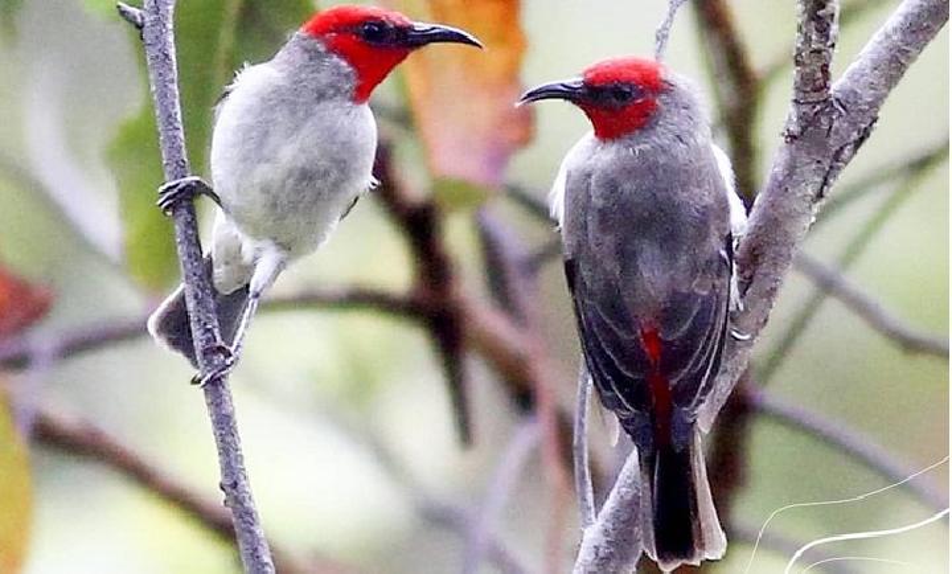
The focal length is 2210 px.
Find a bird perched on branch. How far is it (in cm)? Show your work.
Location: (652, 279)
Endpoints: (628, 57), (680, 561)
Size in the image = sqrt((680 - 628)^2 + (561 - 57)^2) = 507 px
True size ≈ 10.4 cm
Distance from the camera = focal length * true size / size in the image = 2210 * 10.4 / 507 = 45.3 cm
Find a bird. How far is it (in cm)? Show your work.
Location: (290, 159)
Endpoints: (176, 349), (380, 8)
Size in the image = sqrt((380 - 176)^2 + (349 - 8)^2) = 397 px
True size ≈ 8.1 cm
Distance from the camera = focal length * true size / size in the image = 2210 * 8.1 / 397 = 45.1 cm
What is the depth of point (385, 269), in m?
0.619
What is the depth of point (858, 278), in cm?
62.1
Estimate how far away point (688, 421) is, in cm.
44.5
